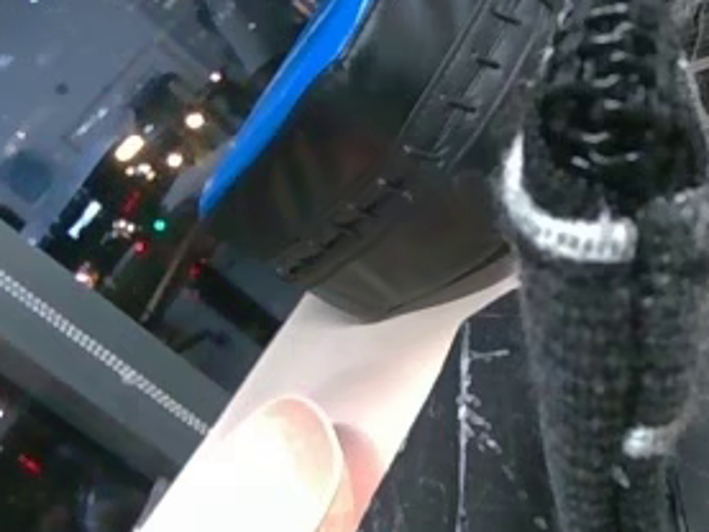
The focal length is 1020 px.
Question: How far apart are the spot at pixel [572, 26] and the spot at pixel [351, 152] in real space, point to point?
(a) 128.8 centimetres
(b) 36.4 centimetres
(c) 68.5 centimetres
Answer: b

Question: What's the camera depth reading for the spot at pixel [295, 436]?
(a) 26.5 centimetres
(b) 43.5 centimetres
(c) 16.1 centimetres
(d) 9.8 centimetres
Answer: b

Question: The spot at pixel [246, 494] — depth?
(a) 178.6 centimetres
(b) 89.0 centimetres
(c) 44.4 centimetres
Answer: c

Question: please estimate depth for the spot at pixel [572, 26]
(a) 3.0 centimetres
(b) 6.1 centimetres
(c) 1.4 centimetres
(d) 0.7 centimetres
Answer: b

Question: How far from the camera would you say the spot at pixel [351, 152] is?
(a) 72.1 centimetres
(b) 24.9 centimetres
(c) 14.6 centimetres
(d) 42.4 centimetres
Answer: d

